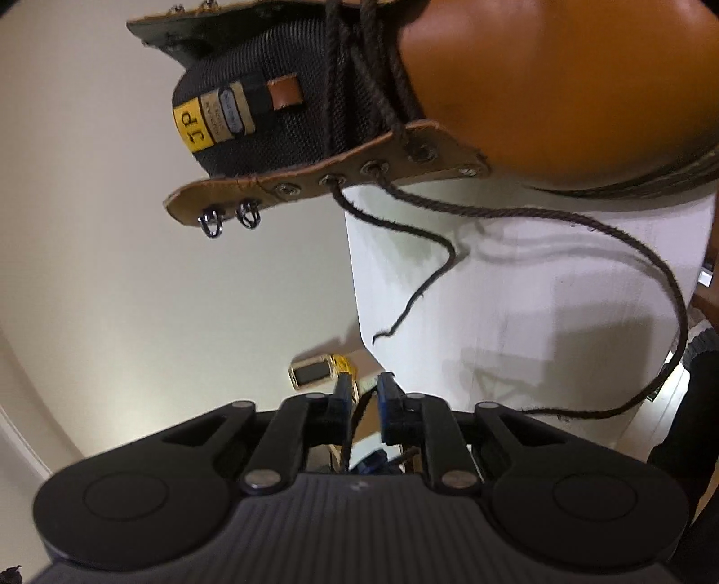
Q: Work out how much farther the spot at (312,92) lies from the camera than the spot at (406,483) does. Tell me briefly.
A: 76 mm.
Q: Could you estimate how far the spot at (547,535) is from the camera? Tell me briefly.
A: Somewhere near 40 mm.
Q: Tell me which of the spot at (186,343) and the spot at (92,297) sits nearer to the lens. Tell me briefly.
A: The spot at (92,297), I think.
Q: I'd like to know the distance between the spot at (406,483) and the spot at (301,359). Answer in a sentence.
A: My estimate is 2108 mm.
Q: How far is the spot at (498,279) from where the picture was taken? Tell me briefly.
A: 250 mm or so.
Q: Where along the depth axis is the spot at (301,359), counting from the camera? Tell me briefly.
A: Around 2100 mm.
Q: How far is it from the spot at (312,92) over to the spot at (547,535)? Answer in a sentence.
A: It comes to 174 mm.
